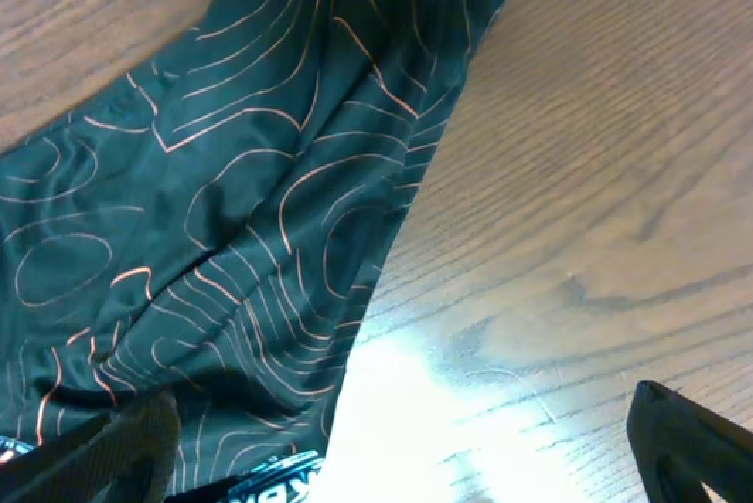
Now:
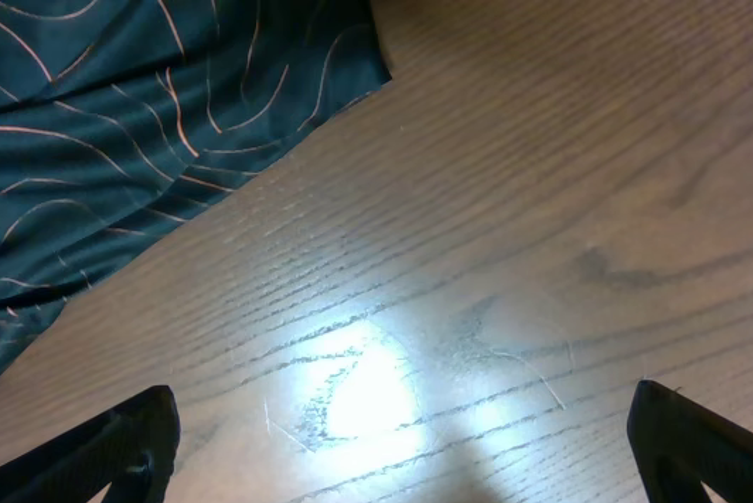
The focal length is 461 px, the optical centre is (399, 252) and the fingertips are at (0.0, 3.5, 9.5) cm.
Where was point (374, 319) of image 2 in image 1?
[387, 338]
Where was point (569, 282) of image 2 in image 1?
[554, 306]
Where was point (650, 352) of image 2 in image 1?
[628, 369]
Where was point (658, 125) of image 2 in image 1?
[620, 175]
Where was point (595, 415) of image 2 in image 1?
[583, 429]
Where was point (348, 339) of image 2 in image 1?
[368, 355]
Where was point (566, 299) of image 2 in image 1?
[552, 321]
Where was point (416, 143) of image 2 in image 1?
[423, 191]
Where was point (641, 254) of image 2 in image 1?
[614, 282]
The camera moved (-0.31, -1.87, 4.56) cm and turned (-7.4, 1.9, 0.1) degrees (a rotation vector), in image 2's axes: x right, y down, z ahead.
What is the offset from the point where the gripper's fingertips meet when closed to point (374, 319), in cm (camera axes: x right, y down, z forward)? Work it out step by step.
In image 1: (387, 338)
Lens distortion: small
With the camera's turn undone = (387, 338) rotated by (7.4, -1.9, -0.1) degrees = (372, 278)
Parallax in y = 278 - 319 = -41 px
Pixels from centre = 278 - 252 = 26 px
Depth = (focal length * move down - pixels from centre * move ahead) / parallax = (461 * (-1.87) - 26 * 4.56) / (-41) = (-862.07 - 118.56) / (-41) = -980.63 / (-41) = 23.9 cm
Right of the camera = (x - centre x) * depth / focal length = (374 - 399) * 23.9 / 461 = -1.3 cm
Down from the camera = (y - centre y) * depth / focal length = (319 - 252) * 23.9 / 461 = 3.5 cm
From the fingertips = (right, down, depth) - fingertips = (-1.3, 3.5, 23.9) - (0.0, 3.5, 9.5) = (-1.3, 0.0, 14.4) cm
Would closing now pinch that exact spot? no
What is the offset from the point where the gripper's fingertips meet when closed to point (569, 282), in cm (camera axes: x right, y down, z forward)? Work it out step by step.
In image 1: (554, 306)
Lens distortion: small
With the camera's turn undone = (554, 306) rotated by (7.4, -1.9, -0.1) degrees = (536, 246)
Parallax in y = 246 - 282 = -36 px
Pixels from centre = 246 - 252 = -6 px
Depth = (focal length * move down - pixels from centre * move ahead) / parallax = (461 * (-1.87) - (-6) * 4.56) / (-36) = (-862.07 - (-27.36)) / (-36) = -834.71 / (-36) = 23.2 cm
Right of the camera = (x - centre x) * depth / focal length = (569 - 399) * 23.2 / 461 = 8.6 cm
Down from the camera = (y - centre y) * depth / focal length = (282 - 252) * 23.2 / 461 = 1.5 cm
From the fingertips = (right, down, depth) - fingertips = (8.6, 1.5, 23.2) - (0.0, 3.5, 9.5) = (8.6, -2.0, 13.7) cm
Would closing now pinch that exact spot? no
